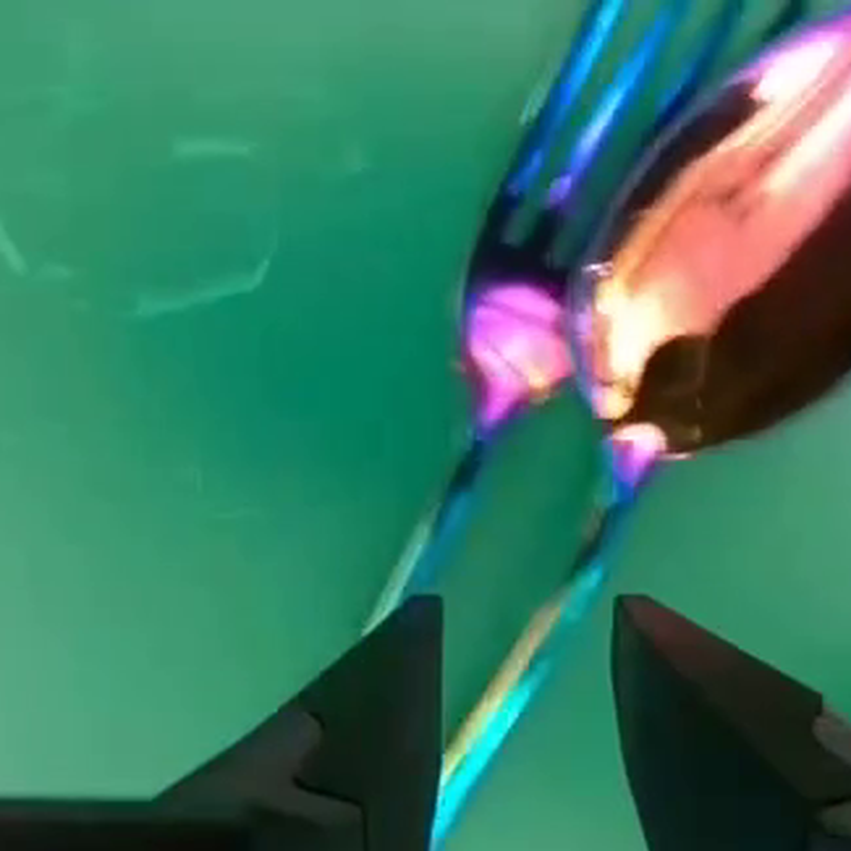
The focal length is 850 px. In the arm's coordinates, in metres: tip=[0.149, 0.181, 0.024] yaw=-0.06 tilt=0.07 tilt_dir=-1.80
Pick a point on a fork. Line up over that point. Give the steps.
Fork: pixel (517, 333)
Where the gripper would land: (518, 522)
Gap right in the picture ≈ -0.001 m
Gap up in the picture ≈ 0.030 m
Picture right, in the arm's axes = (cos(yaw), sin(yaw)) = (cos(-0.06), sin(-0.06)) = (0.998, -0.060)
Picture up, in the arm's axes = (-sin(yaw), cos(yaw)) = (0.060, 0.998)
Move = gap right * picture right + gap up * picture up = -0.001 * (0.998, -0.060) + 0.030 * (0.060, 0.998) = (0.001, 0.030) m
New position = tip + move = (0.149, 0.181) + (0.001, 0.030) = (0.150, 0.211) m
Length of the move = sqrt(0.001^2 + 0.030^2) = 0.030 m
Lined up already (within 0.02 m)? 0.030 >= 0.02, so no
